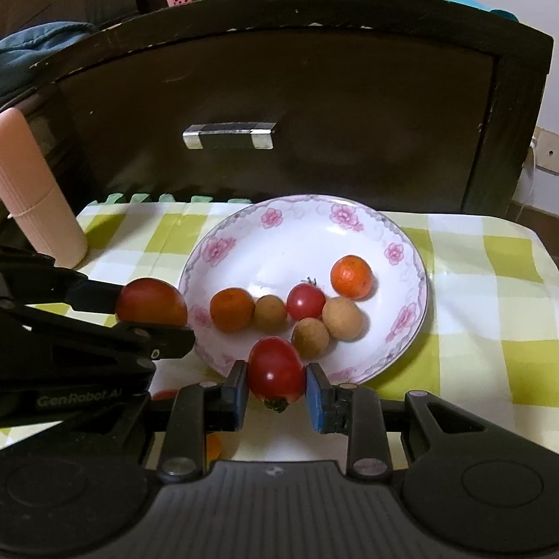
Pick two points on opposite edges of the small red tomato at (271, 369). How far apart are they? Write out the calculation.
Real span ≈ 3.0 cm
Edges: (254, 346), (296, 400)
Span in the image = sqrt((296 - 254)^2 + (400 - 346)^2) = 68 px
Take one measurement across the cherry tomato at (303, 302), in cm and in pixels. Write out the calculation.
Real span ≈ 2.8 cm
Edges: (286, 302), (325, 302)
Span in the image = 325 - 286 = 39 px
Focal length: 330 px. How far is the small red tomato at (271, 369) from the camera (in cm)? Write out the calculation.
Depth = focal length * real span / span in the image = 330 * 3.0 / 68 = 14.6 cm
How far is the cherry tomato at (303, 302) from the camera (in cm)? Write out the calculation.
Depth = focal length * real span / span in the image = 330 * 2.8 / 39 = 23.7 cm
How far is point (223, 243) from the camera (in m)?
0.27
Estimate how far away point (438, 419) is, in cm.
7.7
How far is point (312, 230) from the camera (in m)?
0.29
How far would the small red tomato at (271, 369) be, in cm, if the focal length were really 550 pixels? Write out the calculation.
Depth = focal length * real span / span in the image = 550 * 3.0 / 68 = 24.3 cm
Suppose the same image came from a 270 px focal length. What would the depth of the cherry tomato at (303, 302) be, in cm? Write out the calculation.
Depth = focal length * real span / span in the image = 270 * 2.8 / 39 = 19.4 cm
